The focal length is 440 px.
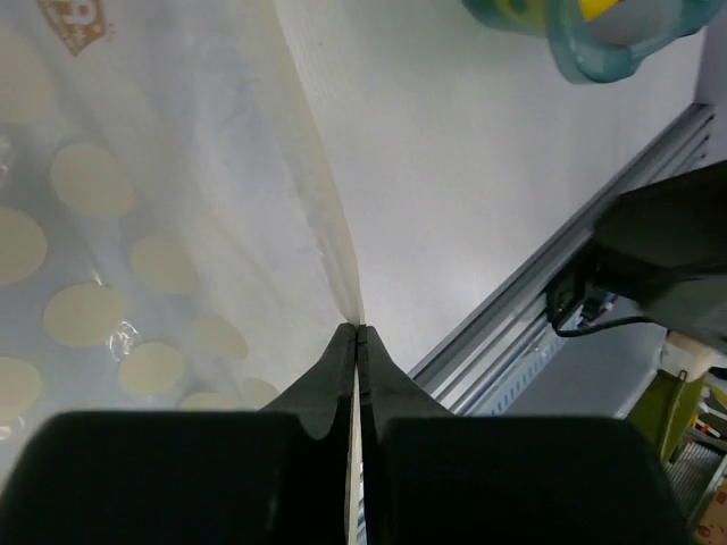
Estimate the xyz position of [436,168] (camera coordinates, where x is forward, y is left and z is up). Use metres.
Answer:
(0.294, -0.048, 0.072)

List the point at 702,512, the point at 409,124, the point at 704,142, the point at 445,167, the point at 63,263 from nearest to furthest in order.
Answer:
the point at 63,263
the point at 409,124
the point at 445,167
the point at 704,142
the point at 702,512

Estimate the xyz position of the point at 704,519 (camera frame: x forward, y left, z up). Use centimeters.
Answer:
(309.5, -239.3, -171.2)

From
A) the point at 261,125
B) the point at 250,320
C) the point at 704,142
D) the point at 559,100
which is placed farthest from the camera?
the point at 704,142

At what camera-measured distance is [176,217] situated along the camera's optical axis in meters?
0.201

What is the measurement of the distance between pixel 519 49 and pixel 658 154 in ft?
1.097

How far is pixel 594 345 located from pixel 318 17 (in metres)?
0.579

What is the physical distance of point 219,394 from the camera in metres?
0.244

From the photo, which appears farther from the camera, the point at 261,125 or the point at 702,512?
the point at 702,512

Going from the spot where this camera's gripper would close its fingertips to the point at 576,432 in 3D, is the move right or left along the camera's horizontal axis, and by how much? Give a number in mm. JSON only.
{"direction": "right", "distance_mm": 18}

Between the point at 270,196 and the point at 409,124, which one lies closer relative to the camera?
the point at 270,196

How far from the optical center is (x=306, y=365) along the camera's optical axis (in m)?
0.278

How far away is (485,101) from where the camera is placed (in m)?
0.302

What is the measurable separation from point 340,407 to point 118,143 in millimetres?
154

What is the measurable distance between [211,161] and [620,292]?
0.468 metres

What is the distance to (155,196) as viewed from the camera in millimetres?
192

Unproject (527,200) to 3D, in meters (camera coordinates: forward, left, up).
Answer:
(0.380, -0.140, 0.066)

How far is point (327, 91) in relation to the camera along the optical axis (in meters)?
0.223

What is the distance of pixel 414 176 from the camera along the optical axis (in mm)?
284

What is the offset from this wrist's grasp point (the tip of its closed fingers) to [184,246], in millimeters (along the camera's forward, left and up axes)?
(58, 83, 33)

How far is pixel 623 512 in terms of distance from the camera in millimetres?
30

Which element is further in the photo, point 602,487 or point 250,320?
point 250,320

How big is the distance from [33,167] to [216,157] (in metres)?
0.070

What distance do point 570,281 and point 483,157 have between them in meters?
0.222

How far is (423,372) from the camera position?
0.368 m

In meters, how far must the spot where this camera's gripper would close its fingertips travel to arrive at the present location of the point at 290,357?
0.131

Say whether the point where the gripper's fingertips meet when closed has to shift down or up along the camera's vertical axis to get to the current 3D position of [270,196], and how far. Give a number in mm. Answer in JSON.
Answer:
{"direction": "up", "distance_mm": 60}
